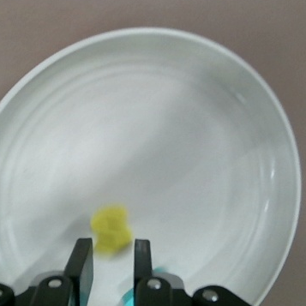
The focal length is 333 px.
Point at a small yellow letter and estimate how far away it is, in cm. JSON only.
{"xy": [112, 231], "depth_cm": 19.8}
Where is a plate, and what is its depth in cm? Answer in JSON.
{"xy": [203, 130], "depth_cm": 20.9}
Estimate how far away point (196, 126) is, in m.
0.208
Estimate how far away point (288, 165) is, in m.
0.213
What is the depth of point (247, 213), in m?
0.224
